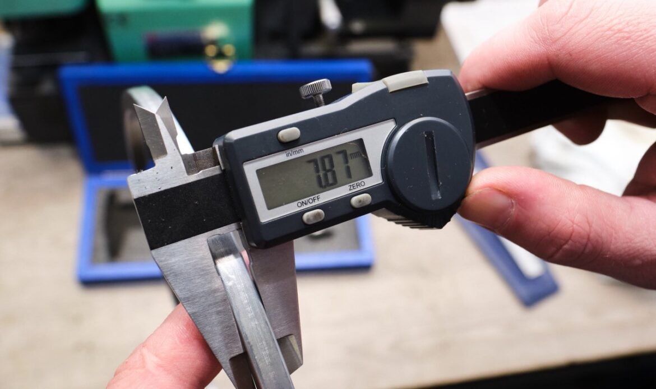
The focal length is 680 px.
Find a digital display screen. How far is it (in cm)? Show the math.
Pixel: (313, 173)
Edge pixels: (262, 189), (366, 156)
Size in the image = √((366 - 262)² + (189 - 156)²) = 109 px
Real size ≈ 3.2 cm
Depth = focal length · real size / size in the image = 680 · 3.2 / 109 = 20.0 cm
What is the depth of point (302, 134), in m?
0.198
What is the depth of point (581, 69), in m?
0.218
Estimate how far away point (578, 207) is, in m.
0.215
